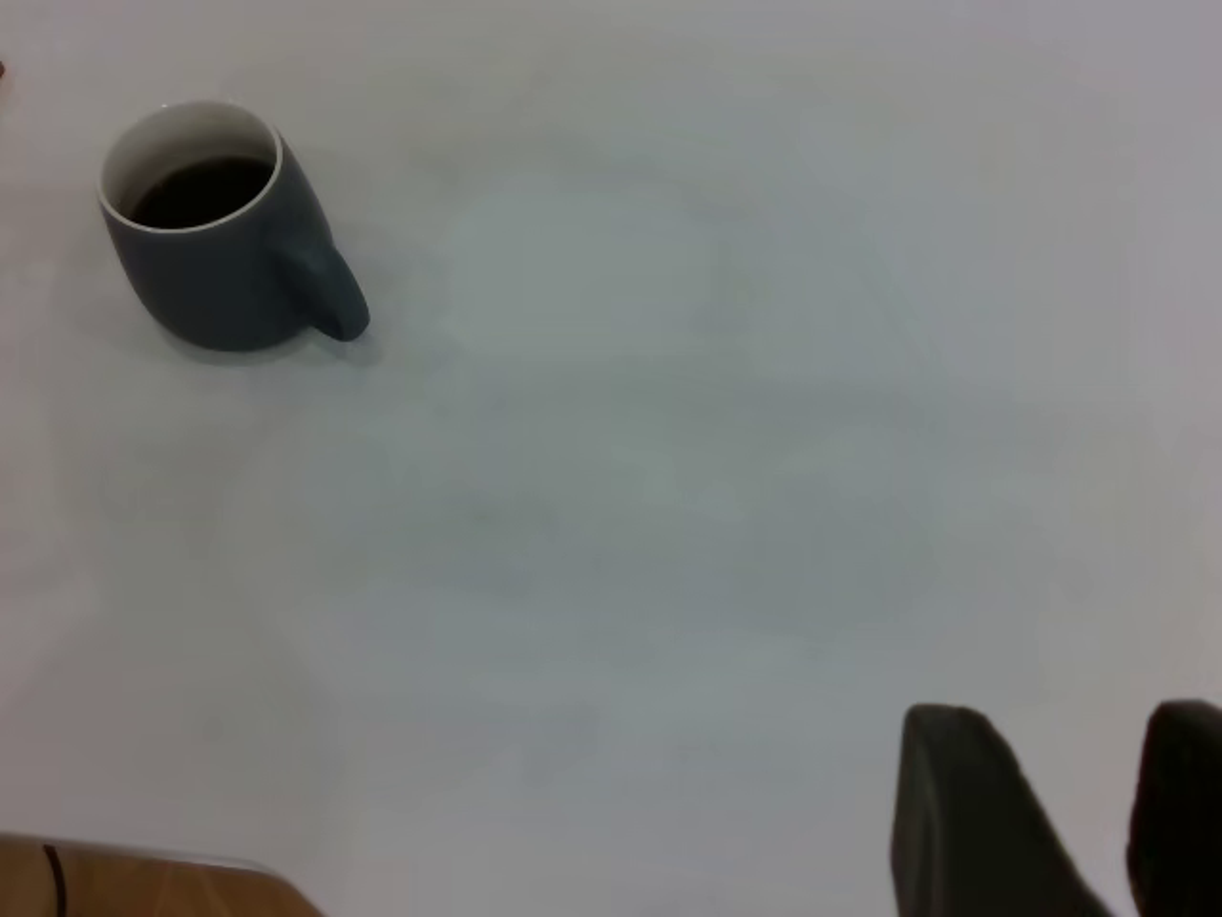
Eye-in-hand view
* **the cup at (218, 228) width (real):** 9.2 centimeters
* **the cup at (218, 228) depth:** 50.1 centimeters
